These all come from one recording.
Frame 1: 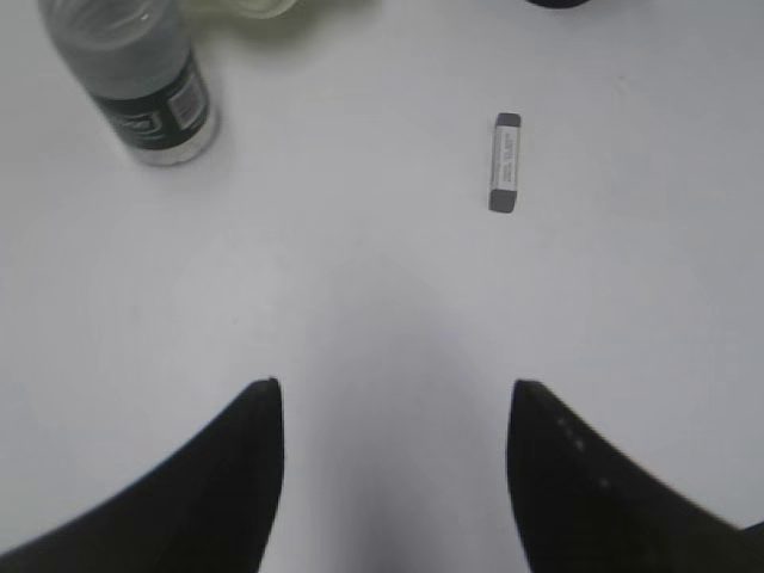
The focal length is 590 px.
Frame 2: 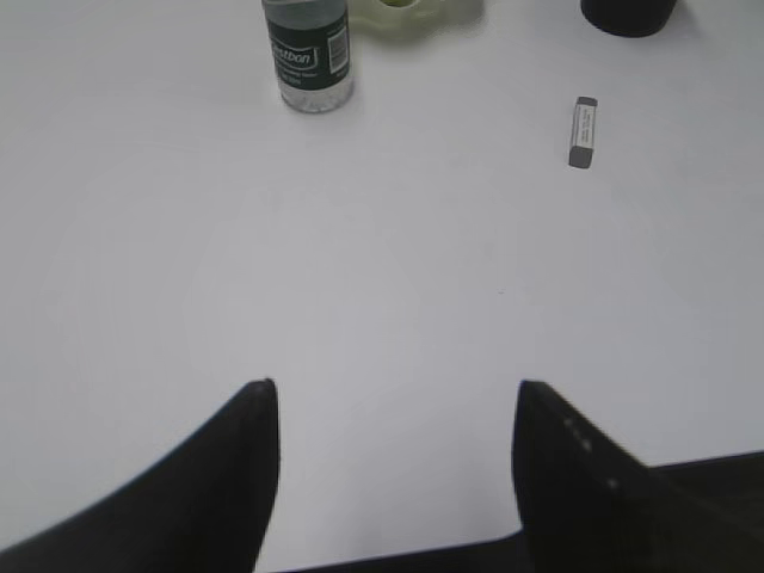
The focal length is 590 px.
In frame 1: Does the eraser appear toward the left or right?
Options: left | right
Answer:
right
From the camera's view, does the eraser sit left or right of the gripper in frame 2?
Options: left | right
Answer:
right
